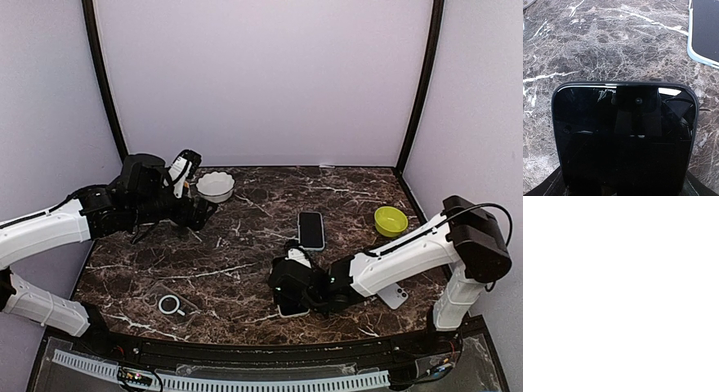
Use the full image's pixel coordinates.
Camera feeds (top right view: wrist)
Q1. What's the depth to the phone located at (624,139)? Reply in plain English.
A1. Relative to the camera, the phone located at (624,139) sits at a depth of 65 mm.

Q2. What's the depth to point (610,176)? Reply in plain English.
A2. Relative to the camera, point (610,176) sits at a depth of 70 mm.

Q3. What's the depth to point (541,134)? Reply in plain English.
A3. Relative to the camera, point (541,134) sits at a depth of 139 mm.

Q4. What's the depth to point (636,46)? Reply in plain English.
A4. Relative to the camera, point (636,46) sits at a depth of 160 mm.

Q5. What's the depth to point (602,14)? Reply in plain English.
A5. Relative to the camera, point (602,14) sits at a depth of 187 mm.

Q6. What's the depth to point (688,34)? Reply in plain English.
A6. Relative to the camera, point (688,34) sits at a depth of 149 mm.

